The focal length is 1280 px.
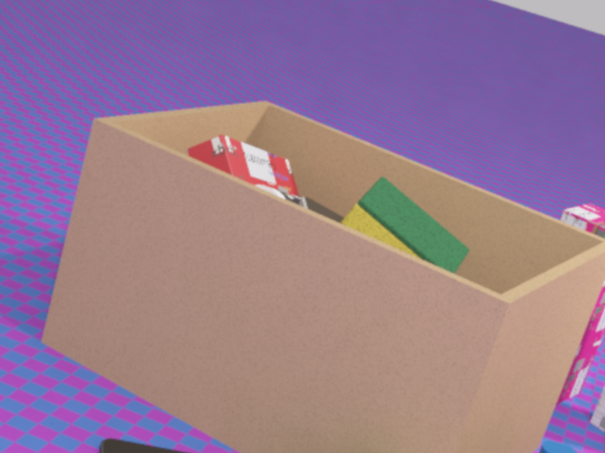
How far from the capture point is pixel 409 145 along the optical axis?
2.407m

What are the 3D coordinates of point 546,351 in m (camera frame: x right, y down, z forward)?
(0.213, 0.110, 1.132)

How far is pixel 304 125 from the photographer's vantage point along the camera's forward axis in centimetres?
134.4

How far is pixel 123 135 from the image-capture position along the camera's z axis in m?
1.101

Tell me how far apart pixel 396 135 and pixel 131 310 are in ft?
4.596

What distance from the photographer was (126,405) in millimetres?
1109

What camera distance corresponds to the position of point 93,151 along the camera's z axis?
1.119 meters

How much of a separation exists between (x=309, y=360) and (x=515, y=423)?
21.6 centimetres

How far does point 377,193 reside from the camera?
1194 mm

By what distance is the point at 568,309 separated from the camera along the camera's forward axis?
1141 millimetres

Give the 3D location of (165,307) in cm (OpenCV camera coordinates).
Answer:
(-11.8, 7.0, 110.4)

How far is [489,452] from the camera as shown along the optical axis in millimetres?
1096

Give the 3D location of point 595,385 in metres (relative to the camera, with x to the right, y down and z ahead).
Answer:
(0.336, 0.183, 1.488)

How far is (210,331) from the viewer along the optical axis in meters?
1.085
